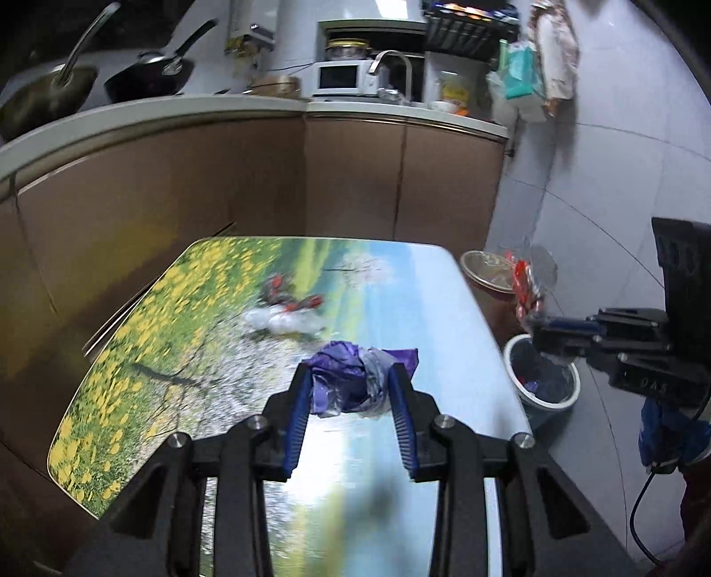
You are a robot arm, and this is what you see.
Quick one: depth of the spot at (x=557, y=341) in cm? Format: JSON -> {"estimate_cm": 14.0}
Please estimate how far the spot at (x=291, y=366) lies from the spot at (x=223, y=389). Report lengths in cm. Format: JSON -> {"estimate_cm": 8.5}
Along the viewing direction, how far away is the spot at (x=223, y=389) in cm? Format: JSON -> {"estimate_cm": 26.9}
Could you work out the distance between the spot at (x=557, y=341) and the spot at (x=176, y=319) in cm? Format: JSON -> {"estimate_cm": 45.4}
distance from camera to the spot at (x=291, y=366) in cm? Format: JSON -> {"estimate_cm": 30.4}
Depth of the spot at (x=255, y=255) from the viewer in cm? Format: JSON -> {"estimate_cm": 51.3}
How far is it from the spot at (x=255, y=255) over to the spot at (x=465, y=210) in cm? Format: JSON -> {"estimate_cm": 99.8}
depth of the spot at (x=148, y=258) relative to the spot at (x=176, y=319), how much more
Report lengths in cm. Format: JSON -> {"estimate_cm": 9.7}
